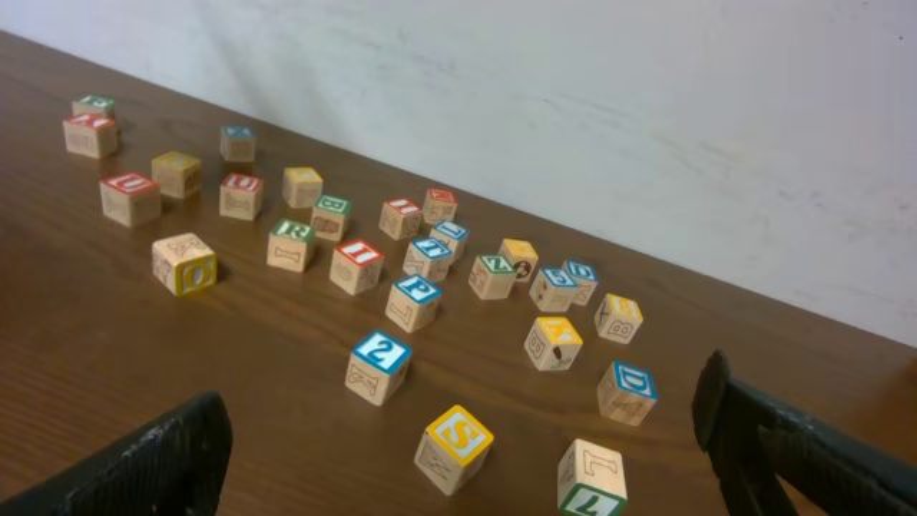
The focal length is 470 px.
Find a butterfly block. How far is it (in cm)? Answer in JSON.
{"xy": [591, 467], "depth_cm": 26.5}
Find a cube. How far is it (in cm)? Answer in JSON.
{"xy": [182, 255], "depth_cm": 31.7}
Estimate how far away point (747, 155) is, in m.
0.535
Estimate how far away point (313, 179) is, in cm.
45.7
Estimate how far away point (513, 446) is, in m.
0.301
